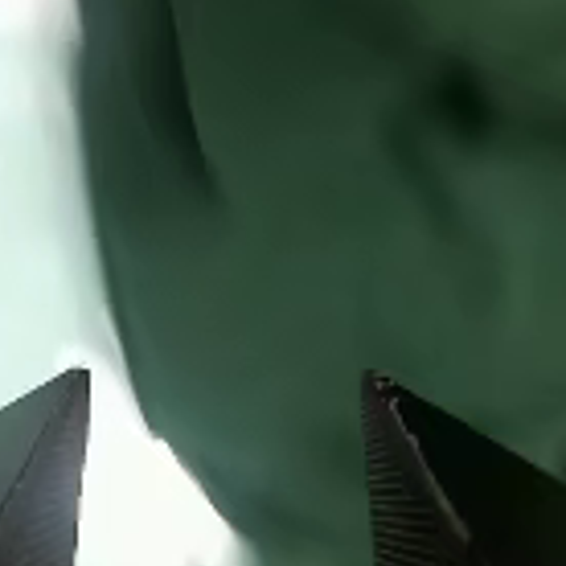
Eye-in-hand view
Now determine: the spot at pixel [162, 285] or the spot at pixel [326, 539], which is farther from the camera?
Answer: The spot at pixel [326, 539]
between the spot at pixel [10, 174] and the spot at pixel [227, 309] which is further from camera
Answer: The spot at pixel [227, 309]
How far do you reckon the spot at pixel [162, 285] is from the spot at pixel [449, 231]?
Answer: Approximately 10.6 centimeters
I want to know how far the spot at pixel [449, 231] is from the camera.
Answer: Approximately 33.7 centimeters
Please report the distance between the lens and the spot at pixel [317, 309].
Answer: Approximately 32.1 centimeters
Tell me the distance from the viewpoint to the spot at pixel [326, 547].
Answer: Approximately 36.4 centimeters
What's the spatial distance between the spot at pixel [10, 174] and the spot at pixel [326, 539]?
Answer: Approximately 18.6 centimeters
